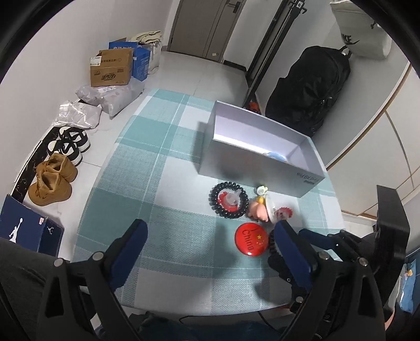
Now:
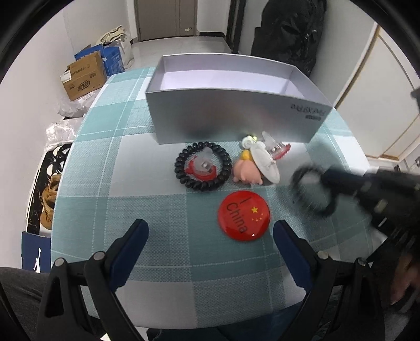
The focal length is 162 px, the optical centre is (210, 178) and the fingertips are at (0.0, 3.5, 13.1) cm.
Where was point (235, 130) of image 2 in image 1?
[253, 179]
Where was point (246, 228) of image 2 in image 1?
[253, 247]
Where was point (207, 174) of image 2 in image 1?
[233, 207]
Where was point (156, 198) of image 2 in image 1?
[193, 215]
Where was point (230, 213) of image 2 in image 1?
[244, 236]
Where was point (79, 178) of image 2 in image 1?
[123, 179]
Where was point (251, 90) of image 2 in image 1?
[274, 158]
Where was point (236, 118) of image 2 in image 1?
[257, 172]
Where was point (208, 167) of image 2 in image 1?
[235, 203]
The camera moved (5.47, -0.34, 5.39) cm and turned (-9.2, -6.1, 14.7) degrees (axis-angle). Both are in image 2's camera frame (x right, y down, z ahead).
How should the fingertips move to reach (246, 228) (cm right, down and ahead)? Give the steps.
Match in image 1: (253, 247)
Lens distortion: too large to triangulate
Depth by eye ~ 11.9 cm
Right of the camera ~ 2.8 cm
Down from the camera ~ 3.8 cm
Offset = (right, down, depth) - fingertips = (2.8, 3.8, 11.9) - (0.0, 3.5, 13.1) = (2.8, 0.3, -1.2) cm
Between the fingers? maybe
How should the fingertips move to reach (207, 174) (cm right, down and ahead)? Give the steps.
Match in image 1: (233, 207)
Lens distortion: small
Without the rotation = (233, 207) rotated by (9.2, 6.1, -14.7) degrees = (254, 172)
Parallax in x = 254 - 207 = 47 px
Pixels from centre = 254 - 210 = 44 px
Depth = (focal length * move right - pixels from centre * move ahead) / parallax = (162 * 5.47 - 44 * 5.39) / 47 = (886.14 - 237.16) / 47 = 648.98 / 47 = 13.8 cm
Right of the camera = (x - centre x) * depth / focal length = (207 - 210) * 13.8 / 162 = -0.3 cm
Down from the camera = (y - centre y) * depth / focal length = (174 - 178) * 13.8 / 162 = -0.3 cm
Offset = (right, down, depth) - fingertips = (-0.3, -0.3, 13.8) - (0.0, 3.5, 13.1) = (-0.3, -3.8, 0.7) cm
Between the fingers? no
